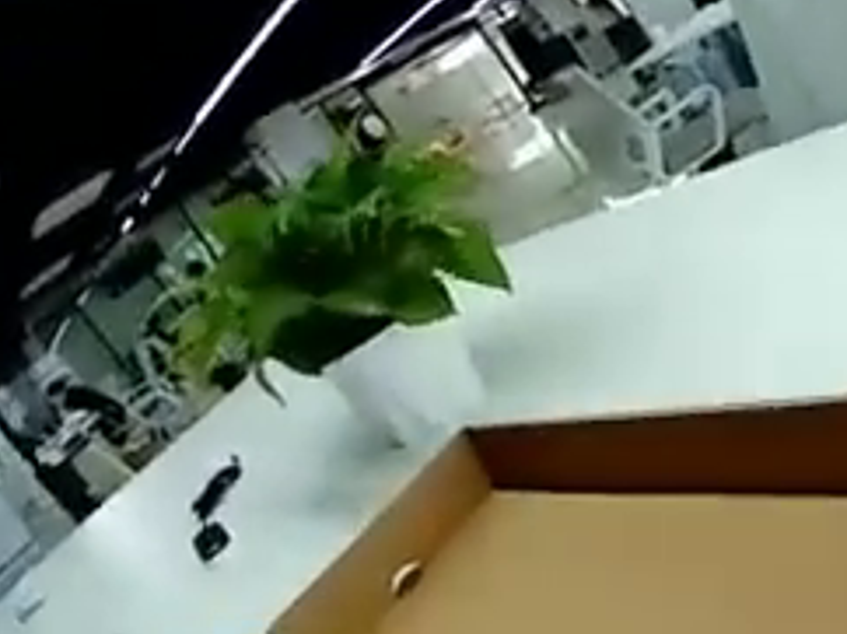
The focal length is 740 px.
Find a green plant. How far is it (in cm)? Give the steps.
Location: (362, 250)
Opposite edges: (290, 186), (358, 343)
Size in pixels = √((358 − 290)² + (343 − 186)²) = 171 px
True size ≈ 17.3 cm
Distance from the camera = focal length × true size ÷ size in pixels = 740 × 17.3 ÷ 171 = 74.9 cm
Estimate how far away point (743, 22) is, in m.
0.87
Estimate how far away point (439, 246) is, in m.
0.72
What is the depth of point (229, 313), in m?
0.77
